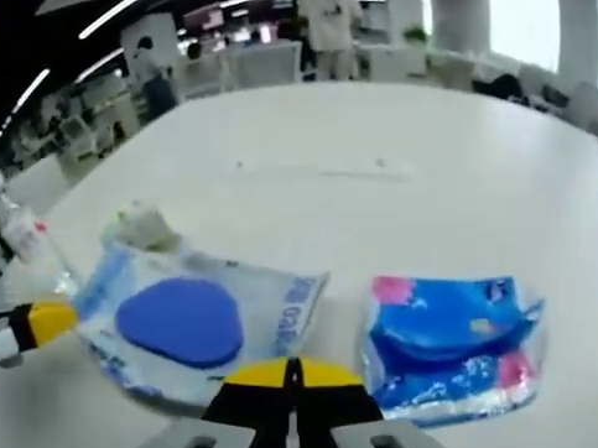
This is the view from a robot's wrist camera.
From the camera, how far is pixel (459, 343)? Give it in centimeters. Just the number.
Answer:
12.5
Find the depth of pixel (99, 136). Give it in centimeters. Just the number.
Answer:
230.8
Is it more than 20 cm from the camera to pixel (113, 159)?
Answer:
yep
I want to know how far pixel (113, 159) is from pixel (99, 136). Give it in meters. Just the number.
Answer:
2.681
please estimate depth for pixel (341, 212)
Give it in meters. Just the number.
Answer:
0.267
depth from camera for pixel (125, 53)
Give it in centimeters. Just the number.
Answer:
355.0
